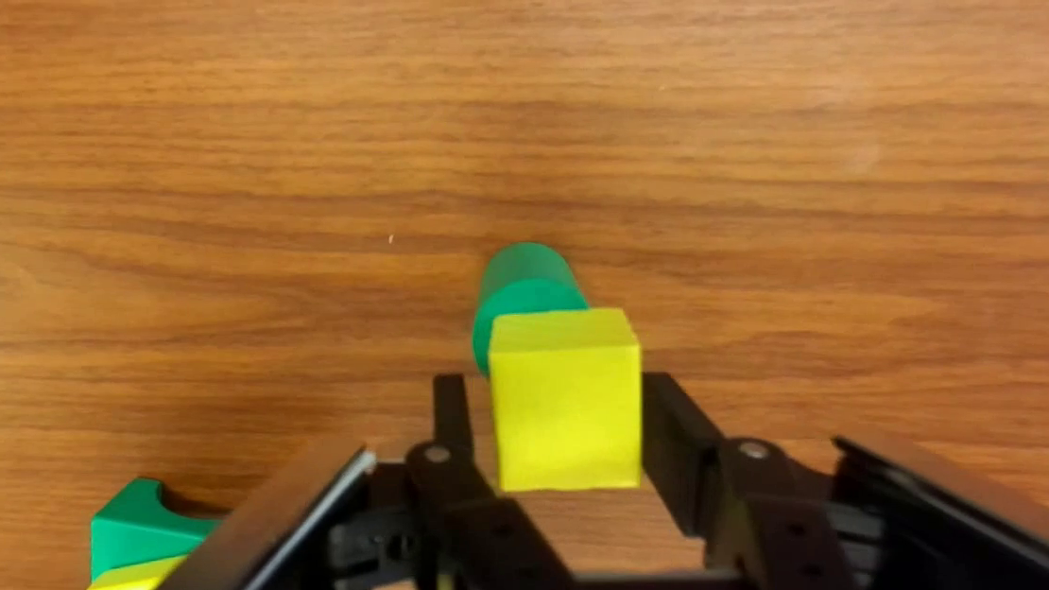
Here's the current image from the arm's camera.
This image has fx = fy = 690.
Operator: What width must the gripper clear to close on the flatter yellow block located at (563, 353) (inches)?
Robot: 1.2
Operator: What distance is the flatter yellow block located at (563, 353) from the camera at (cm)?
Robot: 14.0
